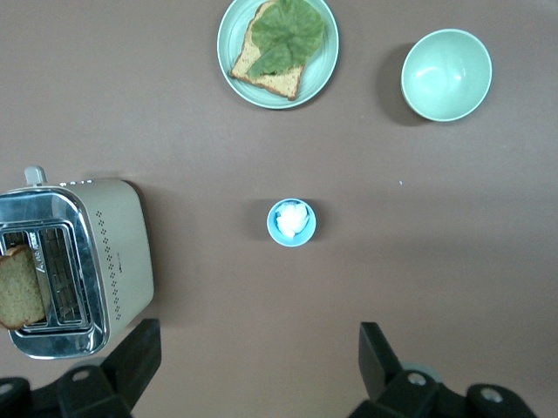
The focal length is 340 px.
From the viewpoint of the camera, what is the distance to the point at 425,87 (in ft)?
1.826

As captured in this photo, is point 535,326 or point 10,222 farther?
point 535,326

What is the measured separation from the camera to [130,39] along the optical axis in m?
0.584

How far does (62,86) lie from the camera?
1.978ft

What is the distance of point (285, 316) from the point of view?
64.5 centimetres

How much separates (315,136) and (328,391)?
493 mm

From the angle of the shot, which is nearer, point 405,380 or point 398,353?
point 405,380

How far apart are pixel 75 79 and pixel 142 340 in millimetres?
635

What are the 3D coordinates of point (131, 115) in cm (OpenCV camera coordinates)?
(-27.0, -17.5, 60.4)

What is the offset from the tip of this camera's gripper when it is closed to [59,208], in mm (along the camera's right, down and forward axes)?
(-289, -68, 287)

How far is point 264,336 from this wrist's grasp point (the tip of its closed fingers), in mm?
521

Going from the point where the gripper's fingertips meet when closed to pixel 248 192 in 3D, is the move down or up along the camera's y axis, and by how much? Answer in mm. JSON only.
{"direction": "up", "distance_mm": 98}

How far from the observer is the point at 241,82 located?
1.876 feet

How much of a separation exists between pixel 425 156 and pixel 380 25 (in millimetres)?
231

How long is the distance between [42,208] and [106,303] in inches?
6.16

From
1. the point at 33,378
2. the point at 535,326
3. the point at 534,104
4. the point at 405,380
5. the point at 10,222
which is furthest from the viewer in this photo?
the point at 33,378

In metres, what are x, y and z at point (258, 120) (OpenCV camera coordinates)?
(-0.041, -0.162, 0.593)

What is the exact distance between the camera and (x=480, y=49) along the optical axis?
51.0 cm

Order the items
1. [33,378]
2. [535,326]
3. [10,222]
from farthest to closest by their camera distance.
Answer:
[33,378] → [535,326] → [10,222]

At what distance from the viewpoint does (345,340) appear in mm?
645

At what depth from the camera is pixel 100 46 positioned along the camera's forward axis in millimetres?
589

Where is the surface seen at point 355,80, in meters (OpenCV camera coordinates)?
(0.125, -0.225, 0.573)

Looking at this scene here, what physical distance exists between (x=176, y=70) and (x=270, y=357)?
0.561 metres

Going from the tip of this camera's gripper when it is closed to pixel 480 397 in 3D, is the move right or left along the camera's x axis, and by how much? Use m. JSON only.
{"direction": "right", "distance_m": 0.067}

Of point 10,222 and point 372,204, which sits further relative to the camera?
point 372,204

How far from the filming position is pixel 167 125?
1.977 feet
